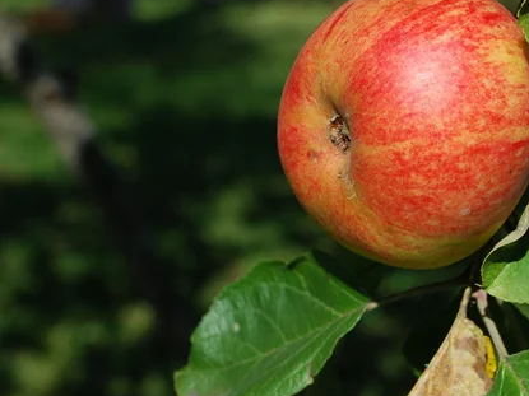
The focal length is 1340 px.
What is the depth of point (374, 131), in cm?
31.9
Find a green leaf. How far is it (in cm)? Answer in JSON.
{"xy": [267, 338], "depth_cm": 38.3}
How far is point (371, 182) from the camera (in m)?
0.32
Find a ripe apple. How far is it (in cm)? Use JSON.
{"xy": [413, 121], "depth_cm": 31.3}
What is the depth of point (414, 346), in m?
0.38
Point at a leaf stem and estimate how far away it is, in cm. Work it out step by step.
Pixel: (420, 290)
Edges: (366, 306), (467, 278)
Apparent size = √((467 − 366)² + (306 − 278)²) = 105 px
Physical size ≈ 2.7 cm
Distance from the camera = focal length × physical size / apparent size = 1340 × 2.7 / 105 = 34.5 cm
